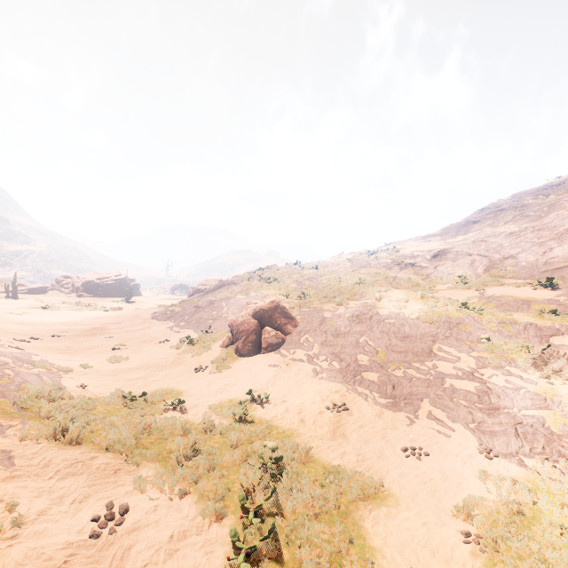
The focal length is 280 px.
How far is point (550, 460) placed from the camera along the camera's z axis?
668 cm

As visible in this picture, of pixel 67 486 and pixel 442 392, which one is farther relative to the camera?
pixel 442 392

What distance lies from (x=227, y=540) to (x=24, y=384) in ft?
24.5

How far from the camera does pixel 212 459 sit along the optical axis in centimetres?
686

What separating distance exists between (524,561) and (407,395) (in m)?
5.10

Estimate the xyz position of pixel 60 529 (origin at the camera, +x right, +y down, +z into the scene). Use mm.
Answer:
(-3515, 3865, 4473)

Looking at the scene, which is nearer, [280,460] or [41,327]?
[280,460]

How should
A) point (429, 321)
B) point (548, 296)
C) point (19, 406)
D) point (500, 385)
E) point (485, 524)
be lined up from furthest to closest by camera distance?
point (548, 296) → point (429, 321) → point (500, 385) → point (19, 406) → point (485, 524)

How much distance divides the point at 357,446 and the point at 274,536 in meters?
3.64

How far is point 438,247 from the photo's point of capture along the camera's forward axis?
85.7 ft

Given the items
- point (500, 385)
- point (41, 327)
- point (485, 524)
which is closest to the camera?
point (485, 524)

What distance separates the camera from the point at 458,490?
6.25m

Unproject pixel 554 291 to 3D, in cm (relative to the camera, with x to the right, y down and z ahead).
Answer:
(1331, 37, 1399)

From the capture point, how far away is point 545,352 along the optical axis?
32.6 feet

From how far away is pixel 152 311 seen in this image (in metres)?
30.4

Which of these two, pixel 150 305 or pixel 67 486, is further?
pixel 150 305

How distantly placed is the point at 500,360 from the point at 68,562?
12134 mm

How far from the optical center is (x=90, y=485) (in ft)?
18.0

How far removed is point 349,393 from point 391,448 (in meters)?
2.83

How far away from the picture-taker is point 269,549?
15.3 feet

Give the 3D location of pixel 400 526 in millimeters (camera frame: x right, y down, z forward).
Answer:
(2190, 4554, 5328)

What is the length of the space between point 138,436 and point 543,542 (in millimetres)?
8670

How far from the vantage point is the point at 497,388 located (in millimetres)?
8883
